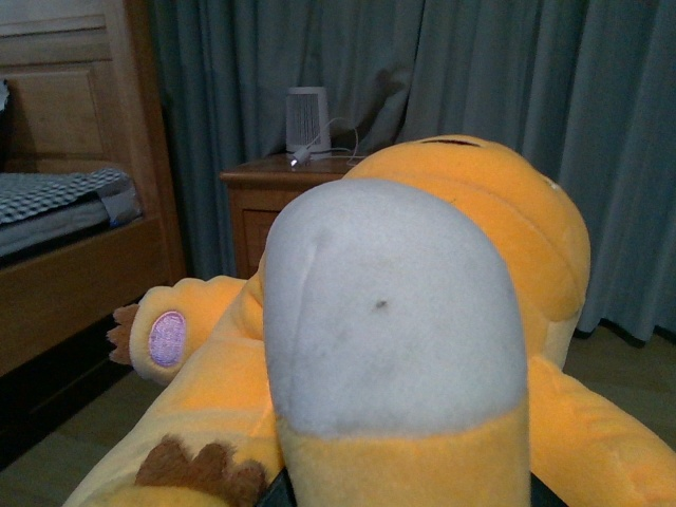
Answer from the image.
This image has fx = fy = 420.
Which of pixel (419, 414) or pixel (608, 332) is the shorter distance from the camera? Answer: pixel (419, 414)
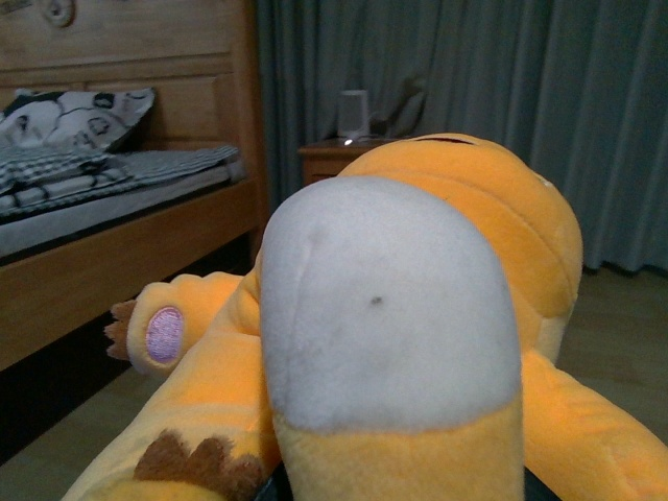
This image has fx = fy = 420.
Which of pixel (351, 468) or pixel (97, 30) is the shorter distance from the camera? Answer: pixel (351, 468)
